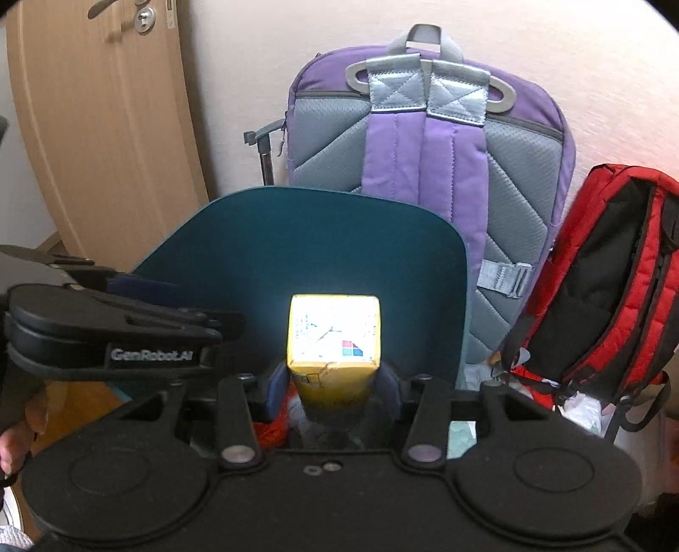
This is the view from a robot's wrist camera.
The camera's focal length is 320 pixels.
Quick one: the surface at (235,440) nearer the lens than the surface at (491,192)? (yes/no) Yes
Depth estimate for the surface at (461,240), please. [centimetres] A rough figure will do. About 21 centimetres
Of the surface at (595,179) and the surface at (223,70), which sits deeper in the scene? The surface at (223,70)
